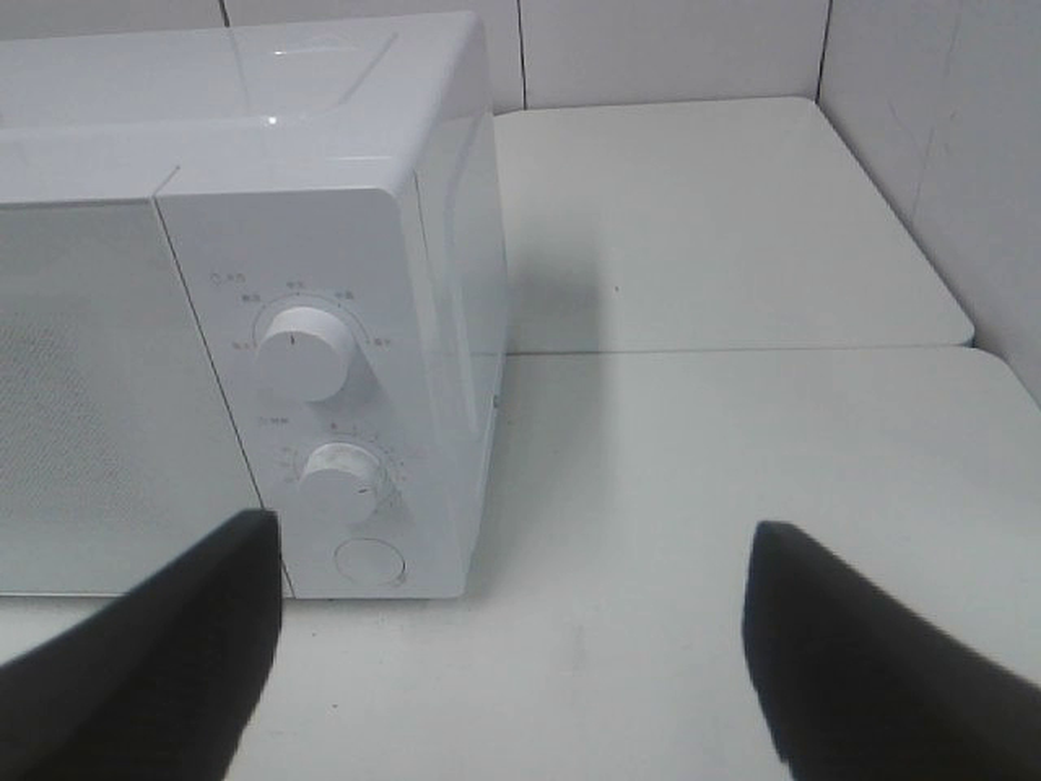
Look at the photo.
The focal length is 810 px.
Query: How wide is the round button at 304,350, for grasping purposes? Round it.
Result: I'd put it at 3 cm.
